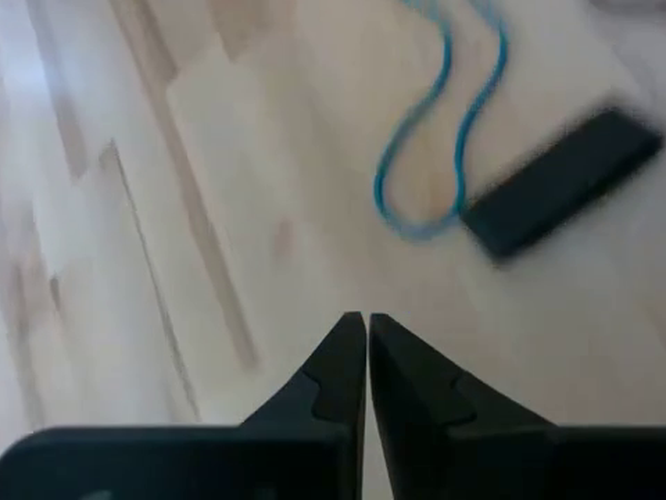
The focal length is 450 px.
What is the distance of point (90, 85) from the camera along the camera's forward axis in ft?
0.885

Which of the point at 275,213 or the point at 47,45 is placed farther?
the point at 47,45

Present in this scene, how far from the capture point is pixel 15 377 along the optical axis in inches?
10.95

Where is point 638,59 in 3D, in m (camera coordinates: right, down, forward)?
(0.091, -0.057, 0.134)

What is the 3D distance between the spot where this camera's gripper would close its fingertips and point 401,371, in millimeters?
35

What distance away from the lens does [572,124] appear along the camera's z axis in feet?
0.460

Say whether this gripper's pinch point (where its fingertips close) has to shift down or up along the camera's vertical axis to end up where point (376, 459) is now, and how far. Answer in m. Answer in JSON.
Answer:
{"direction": "down", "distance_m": 0.055}

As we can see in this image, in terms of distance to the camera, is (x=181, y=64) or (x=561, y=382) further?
(x=181, y=64)

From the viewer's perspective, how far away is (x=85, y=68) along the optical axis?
0.902 ft

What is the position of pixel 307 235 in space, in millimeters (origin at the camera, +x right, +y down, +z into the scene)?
(-11, -6, 184)

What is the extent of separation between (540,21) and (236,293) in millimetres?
154

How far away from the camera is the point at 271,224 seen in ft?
0.635

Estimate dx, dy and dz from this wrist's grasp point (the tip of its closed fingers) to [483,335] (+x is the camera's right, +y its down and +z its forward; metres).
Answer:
(0.041, 0.008, 0.037)

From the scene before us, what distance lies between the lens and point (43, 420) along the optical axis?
10.20 inches

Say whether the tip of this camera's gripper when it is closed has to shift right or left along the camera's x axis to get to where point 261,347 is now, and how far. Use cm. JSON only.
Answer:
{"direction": "left", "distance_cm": 3.9}

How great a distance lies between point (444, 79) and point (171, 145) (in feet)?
0.462

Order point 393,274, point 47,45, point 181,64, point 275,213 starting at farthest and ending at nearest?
point 47,45, point 181,64, point 275,213, point 393,274

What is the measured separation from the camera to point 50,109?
29.0 cm

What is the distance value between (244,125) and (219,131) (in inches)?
0.60

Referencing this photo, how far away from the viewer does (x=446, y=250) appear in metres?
0.156

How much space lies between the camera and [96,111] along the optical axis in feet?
0.868

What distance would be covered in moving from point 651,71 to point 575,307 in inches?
2.86

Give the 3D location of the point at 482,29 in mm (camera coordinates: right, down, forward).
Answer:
(52, -77, 158)

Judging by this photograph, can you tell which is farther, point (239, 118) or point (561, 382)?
point (239, 118)

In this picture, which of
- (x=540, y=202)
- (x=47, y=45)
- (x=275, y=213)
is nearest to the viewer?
(x=540, y=202)

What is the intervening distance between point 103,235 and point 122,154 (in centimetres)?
4.6

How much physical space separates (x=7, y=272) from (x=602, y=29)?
350 mm
